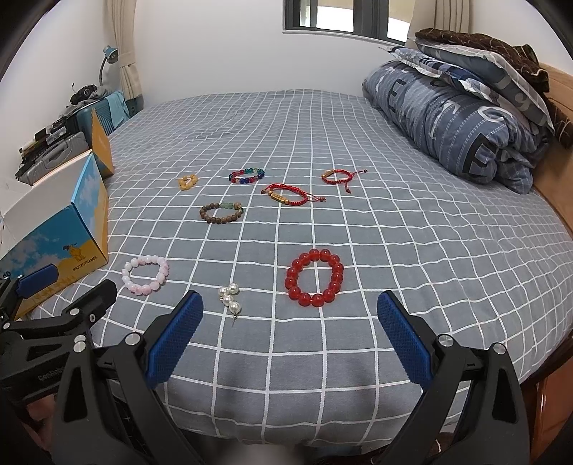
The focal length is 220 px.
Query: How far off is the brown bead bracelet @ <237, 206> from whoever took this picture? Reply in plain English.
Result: About 33 cm.
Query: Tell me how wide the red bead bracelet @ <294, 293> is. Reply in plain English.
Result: My estimate is 6 cm.
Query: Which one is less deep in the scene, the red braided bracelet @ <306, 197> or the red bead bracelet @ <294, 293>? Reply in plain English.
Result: the red bead bracelet
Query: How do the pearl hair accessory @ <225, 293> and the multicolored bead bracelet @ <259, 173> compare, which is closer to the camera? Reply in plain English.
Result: The pearl hair accessory is the nearer one.
